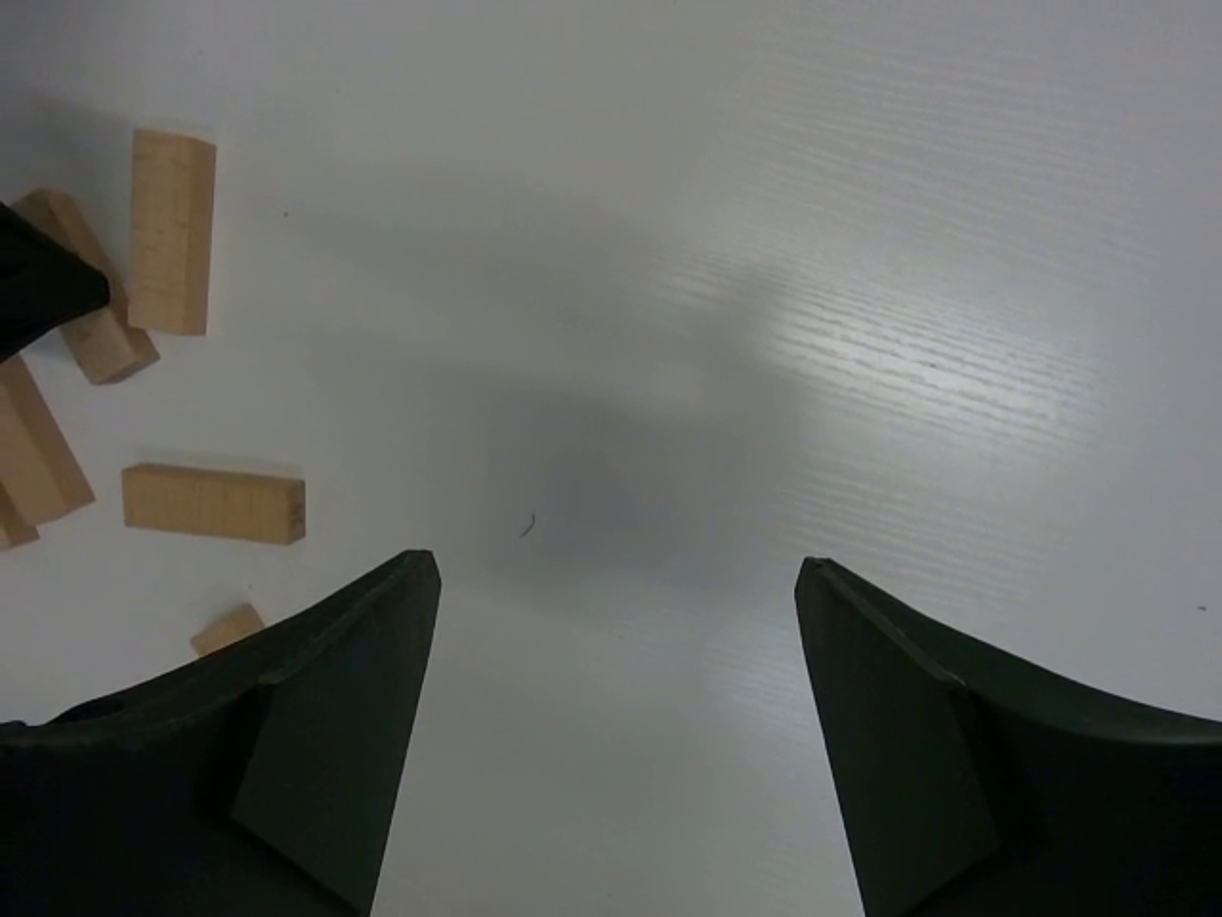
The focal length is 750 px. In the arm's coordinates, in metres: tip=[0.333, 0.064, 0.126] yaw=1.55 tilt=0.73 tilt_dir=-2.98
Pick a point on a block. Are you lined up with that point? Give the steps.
Block: at (172, 163)
Where the gripper would land if it went straight down: (673, 473)
Offset right in the image ≈ -0.187 m
Offset up in the image ≈ 0.117 m
Image right, in the arm's axes = (cos(yaw), sin(yaw)) = (cos(1.55), sin(1.55)) = (0.021, 1.000)
Image up, in the arm's axes = (-sin(yaw), cos(yaw)) = (-1.000, 0.021)
Move = offset right × image right + offset up × image up = -0.187 × (0.021, 1.000) + 0.117 × (-1.000, 0.021) = (-0.121, -0.185) m
Goal = tip + move = (0.333, 0.064) + (-0.121, -0.185) = (0.212, -0.121) m
Distance to move = √((-0.121)² + (-0.185)²) = 0.221 m
Lined up (within 0.02 m)? 0.221 ≥ 0.02, so no
